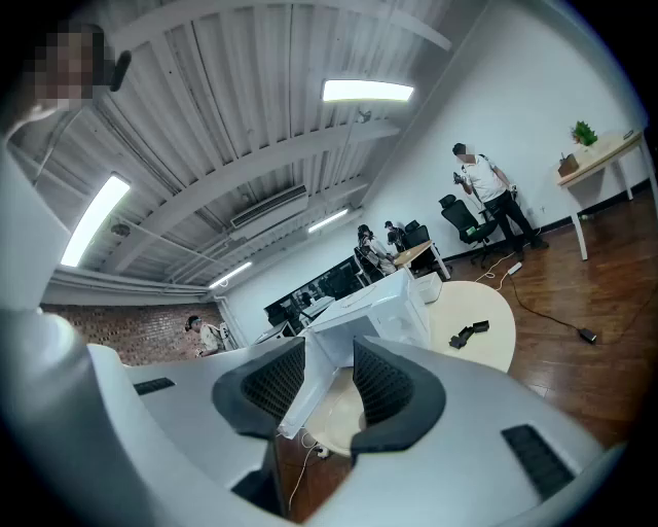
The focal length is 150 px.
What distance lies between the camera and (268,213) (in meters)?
2.763

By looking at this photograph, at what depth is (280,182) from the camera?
267.1cm

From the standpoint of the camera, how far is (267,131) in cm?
154.5

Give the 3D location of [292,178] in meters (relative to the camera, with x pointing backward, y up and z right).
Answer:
(-2.764, 1.623, -0.759)

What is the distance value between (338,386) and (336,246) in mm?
4481

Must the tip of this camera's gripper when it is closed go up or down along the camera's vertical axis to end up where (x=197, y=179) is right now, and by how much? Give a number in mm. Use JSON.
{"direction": "up", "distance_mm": 1148}

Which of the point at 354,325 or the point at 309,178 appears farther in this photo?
the point at 309,178

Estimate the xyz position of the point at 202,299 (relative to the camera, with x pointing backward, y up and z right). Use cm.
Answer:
(-360.5, -109.4, -371.8)

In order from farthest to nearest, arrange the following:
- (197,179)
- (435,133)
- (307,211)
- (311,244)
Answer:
(311,244), (307,211), (435,133), (197,179)

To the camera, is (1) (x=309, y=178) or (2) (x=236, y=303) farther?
(2) (x=236, y=303)

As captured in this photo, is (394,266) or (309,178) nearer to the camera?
(394,266)

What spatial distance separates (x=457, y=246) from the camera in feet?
8.622

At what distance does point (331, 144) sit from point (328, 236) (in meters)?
3.045

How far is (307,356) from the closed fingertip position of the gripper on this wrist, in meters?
0.588

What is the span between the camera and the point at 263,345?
0.270 ft

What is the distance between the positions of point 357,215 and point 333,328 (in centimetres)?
460.4

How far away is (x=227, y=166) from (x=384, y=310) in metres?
2.406

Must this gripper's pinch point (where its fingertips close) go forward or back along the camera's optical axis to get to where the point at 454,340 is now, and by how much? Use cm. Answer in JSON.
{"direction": "forward", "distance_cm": 27.9}

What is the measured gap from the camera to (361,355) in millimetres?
85

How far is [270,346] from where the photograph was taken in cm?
8.2

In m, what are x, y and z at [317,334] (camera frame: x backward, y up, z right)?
(-0.655, -0.330, -0.063)

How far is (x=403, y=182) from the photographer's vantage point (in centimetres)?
303.1

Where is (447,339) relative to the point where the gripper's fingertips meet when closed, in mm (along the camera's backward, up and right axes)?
(-319, -219, 412)

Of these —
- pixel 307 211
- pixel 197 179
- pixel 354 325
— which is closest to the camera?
pixel 354 325

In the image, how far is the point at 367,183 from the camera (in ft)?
13.127

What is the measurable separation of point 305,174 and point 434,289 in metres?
3.061

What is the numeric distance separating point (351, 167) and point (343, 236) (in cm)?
212.9
